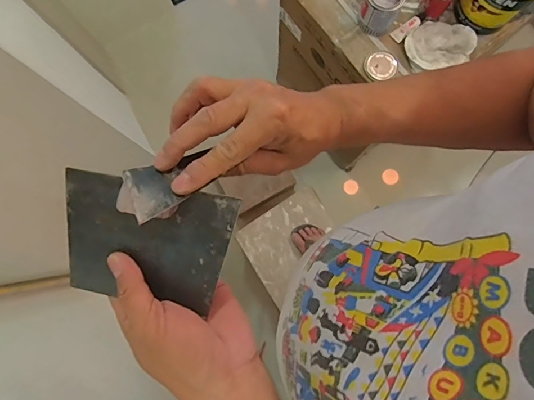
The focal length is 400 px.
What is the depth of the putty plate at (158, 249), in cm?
30.8
